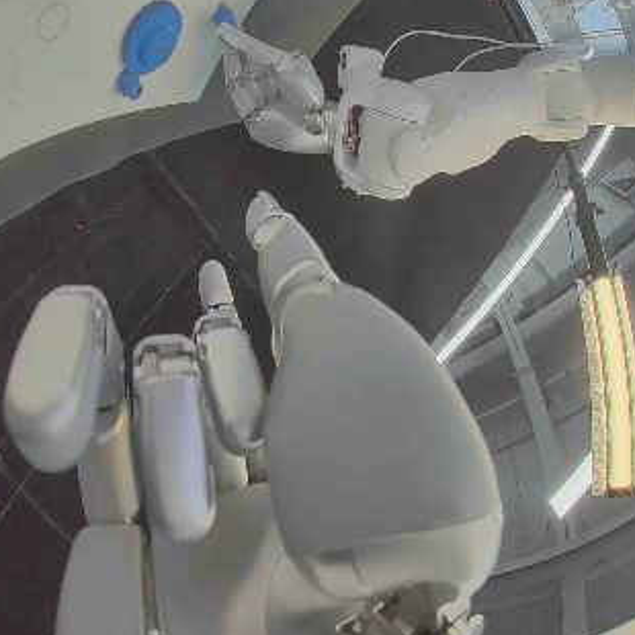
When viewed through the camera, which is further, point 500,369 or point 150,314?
point 500,369

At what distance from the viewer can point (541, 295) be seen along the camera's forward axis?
8.920 ft

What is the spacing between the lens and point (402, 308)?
4.159ft

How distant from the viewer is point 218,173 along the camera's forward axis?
3.109 feet

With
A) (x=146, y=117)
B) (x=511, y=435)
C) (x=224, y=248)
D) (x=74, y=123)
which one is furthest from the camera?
(x=511, y=435)

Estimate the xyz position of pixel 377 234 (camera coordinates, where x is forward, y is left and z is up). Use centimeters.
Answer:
(114.9, -25.9, 28.2)

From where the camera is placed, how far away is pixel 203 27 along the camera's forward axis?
23.4 cm

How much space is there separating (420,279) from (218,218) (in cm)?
92.1

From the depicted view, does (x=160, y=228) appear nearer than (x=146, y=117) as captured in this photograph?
No

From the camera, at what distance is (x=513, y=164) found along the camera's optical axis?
43.14 inches

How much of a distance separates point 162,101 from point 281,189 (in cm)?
76.3

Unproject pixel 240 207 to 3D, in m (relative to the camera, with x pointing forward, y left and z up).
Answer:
(1.006, 0.292, 0.339)

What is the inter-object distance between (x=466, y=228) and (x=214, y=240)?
44.21 inches

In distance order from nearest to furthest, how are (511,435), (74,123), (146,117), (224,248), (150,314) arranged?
(74,123) < (146,117) < (150,314) < (224,248) < (511,435)

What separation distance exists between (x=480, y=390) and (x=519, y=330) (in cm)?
73.8

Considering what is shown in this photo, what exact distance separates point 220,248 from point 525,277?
3.387 meters

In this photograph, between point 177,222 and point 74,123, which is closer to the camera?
point 74,123

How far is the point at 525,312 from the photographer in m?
2.812

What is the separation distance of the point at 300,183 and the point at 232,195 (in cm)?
26.5

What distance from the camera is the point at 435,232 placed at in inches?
46.31

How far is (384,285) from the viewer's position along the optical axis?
1.242 meters

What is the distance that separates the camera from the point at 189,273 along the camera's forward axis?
89.5cm

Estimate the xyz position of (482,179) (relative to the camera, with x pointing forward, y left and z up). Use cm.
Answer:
(111.0, -77.5, 51.0)
